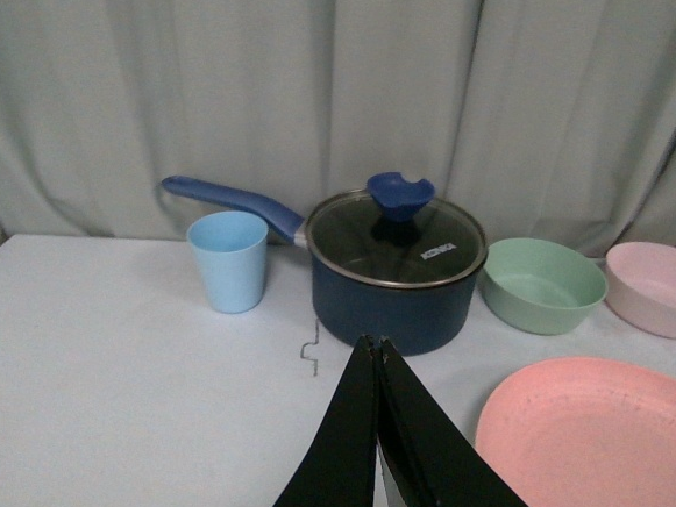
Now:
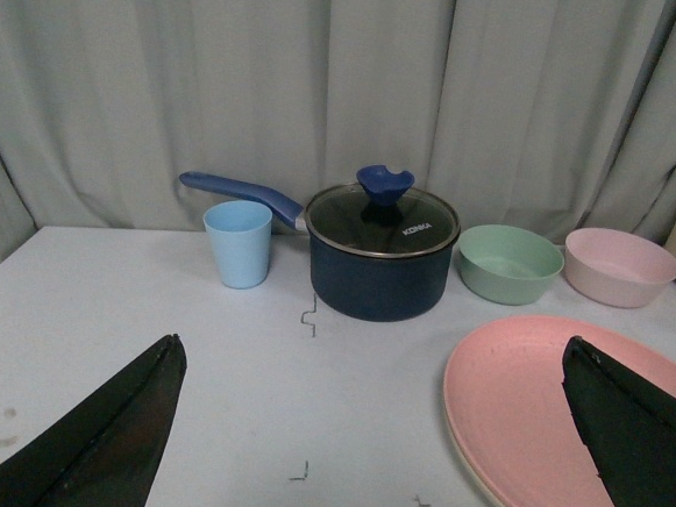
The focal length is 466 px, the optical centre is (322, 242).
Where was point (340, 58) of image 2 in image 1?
[348, 45]
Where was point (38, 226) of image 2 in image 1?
[7, 234]
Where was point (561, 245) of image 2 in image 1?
[599, 259]
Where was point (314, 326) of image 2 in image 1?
[316, 361]
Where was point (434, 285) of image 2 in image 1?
[456, 315]
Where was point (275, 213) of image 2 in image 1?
[271, 227]
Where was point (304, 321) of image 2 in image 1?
[304, 355]
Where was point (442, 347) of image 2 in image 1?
[467, 390]
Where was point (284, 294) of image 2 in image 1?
[281, 321]
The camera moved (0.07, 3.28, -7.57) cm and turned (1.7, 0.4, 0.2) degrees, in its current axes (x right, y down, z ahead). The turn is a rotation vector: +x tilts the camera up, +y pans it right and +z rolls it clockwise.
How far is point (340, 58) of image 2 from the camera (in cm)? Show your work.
In image 1: (348, 45)
Lens distortion: small
With the camera's turn undone = (348, 45) rotated by (-1.7, -0.4, -0.2) degrees = (344, 61)
Disparity in x = 344 - 340 = 4 px, too small to triangulate
Depth by eye: about 49.7 cm
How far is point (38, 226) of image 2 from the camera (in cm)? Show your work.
In image 1: (7, 234)
Lens distortion: small
With the camera's turn undone = (7, 234) rotated by (-1.7, -0.4, -0.2) degrees = (2, 249)
Disparity in x = 2 - 38 = -36 px
Pixels from centre = 2 - 322 = -320 px
Depth = (focal length * move right - pixels from centre * move ahead) / disparity = (466 * 0.07 - (-320) * (-7.57)) / (-36) = (32.62 - 2422.4) / (-36) = -2389.78 / (-36) = 66.4 cm
